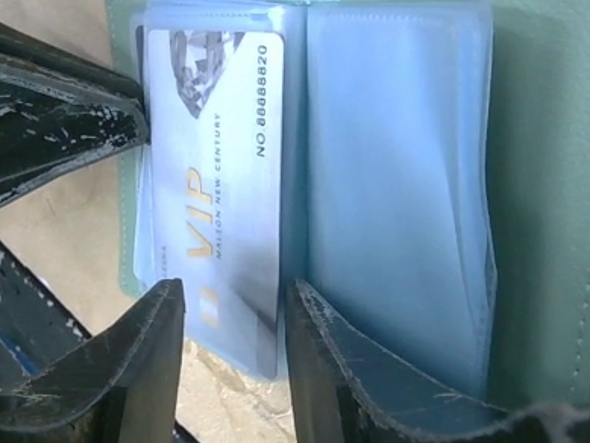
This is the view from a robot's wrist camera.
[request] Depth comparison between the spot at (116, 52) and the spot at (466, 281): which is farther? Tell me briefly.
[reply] The spot at (116, 52) is the farther one.
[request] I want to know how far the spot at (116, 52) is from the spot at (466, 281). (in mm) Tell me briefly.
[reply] I get 134 mm.
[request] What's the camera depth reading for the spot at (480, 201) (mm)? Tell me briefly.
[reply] 109 mm, roughly.
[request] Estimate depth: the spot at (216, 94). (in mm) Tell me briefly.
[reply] About 146 mm from the camera.
